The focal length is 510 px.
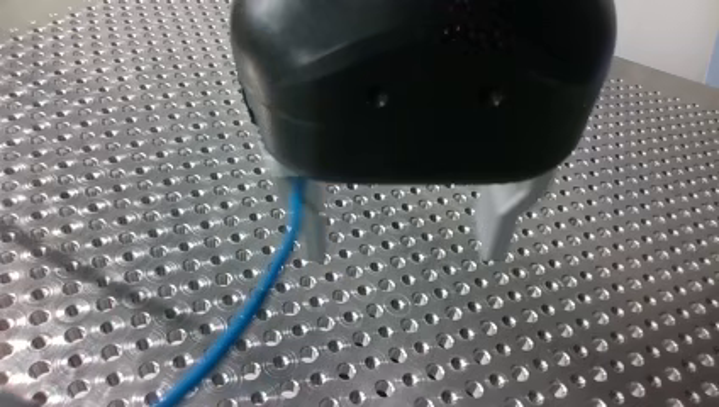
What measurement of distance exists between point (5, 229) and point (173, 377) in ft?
0.436

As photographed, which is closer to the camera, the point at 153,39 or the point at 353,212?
the point at 353,212

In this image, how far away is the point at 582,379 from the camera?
270mm

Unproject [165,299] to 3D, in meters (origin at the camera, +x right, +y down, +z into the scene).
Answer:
(-0.102, 0.041, 0.263)

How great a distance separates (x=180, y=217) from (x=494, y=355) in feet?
0.636

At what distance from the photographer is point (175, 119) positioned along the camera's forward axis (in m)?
0.372

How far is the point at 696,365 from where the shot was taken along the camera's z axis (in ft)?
0.944

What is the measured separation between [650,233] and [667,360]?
11.1 cm

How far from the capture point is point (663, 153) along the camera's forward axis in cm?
45.2

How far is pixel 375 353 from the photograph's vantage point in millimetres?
259

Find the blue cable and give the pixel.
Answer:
[246, 314]

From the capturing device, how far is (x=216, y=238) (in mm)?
299

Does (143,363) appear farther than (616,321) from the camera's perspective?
No

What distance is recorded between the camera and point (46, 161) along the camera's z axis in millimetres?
320

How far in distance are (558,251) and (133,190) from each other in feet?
0.889

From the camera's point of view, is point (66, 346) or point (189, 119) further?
point (189, 119)

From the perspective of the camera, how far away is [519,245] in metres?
0.336

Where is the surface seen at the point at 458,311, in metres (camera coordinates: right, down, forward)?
(0.052, 0.051, 0.289)
